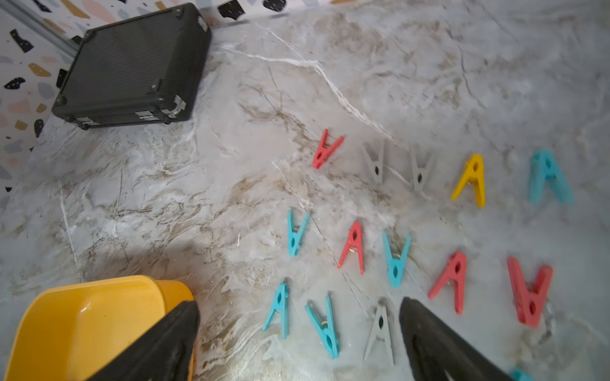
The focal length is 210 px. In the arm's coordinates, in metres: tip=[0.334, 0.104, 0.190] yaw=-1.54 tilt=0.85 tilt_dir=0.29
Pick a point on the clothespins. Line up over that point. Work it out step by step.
Clothespins: pixel (351, 242)
Spot straight below the gripper: (343, 287)
Offset right in the image ~ 0.013 m
Offset up in the image ~ 0.047 m
Image right, in the arm's axes = (cos(yaw), sin(yaw)) = (cos(-1.54), sin(-1.54)) = (0.031, -1.000)
Image up, in the arm's axes = (-sin(yaw), cos(yaw)) = (1.000, 0.031)
Move = offset right * image right + offset up * image up = 0.013 * (0.031, -1.000) + 0.047 * (1.000, 0.031) = (0.047, -0.012) m
New position = tip + move = (0.334, 0.104) + (0.047, -0.012) = (0.381, 0.092) m
Distance to move = sqrt(0.047**2 + (-0.012)**2) = 0.049 m
Lined up before moving (within 0.02 m)? 0.049 >= 0.02, so no
